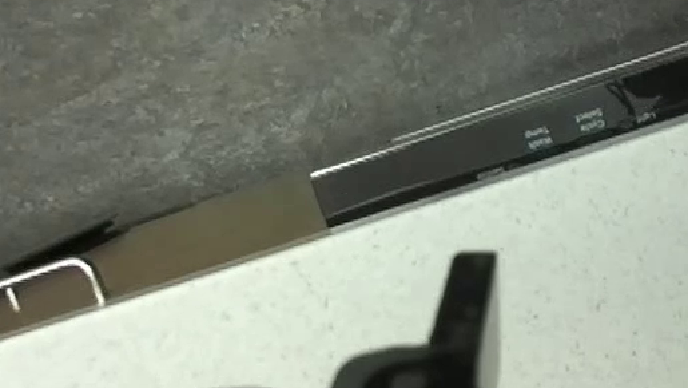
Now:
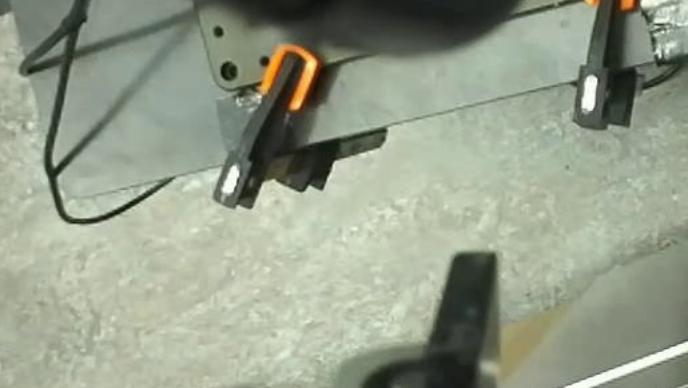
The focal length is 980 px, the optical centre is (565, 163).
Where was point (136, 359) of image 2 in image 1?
[8, 152]
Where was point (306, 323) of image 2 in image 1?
[198, 123]
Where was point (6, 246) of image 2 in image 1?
out of view
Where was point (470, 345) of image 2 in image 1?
on the gripper
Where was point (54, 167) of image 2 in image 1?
out of view
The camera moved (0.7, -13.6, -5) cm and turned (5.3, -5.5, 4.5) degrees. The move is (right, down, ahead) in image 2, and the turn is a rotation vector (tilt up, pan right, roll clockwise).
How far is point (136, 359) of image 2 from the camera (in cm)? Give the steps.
Same point in image 1: (8, 152)
Lens distortion: small
Corrected for the turn = (8, 152) rotated by (-5.3, 5.5, -4.5) degrees = (128, 280)
Parallax in y = 280 - 359 = -79 px
Pixels from centre = 280 - 163 = 117 px
Depth = (focal length * move down - pixels from centre * move ahead) / parallax = (980 * (-13.6) - 117 * (-5)) / (-79) = (-13328 - (-585)) / (-79) = -12743 / (-79) = 161.3 cm
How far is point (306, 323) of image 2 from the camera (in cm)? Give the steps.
Same point in image 1: (198, 123)
Lens distortion: small
Corrected for the turn = (198, 123) rotated by (-5.3, 5.5, -4.5) degrees = (303, 238)
Parallax in y = 238 - 323 = -85 px
Pixels from centre = 238 - 163 = 75 px
Depth = (focal length * move down - pixels from centre * move ahead) / parallax = (980 * (-13.6) - 75 * (-5)) / (-85) = (-13328 - (-375)) / (-85) = -12953 / (-85) = 152.4 cm
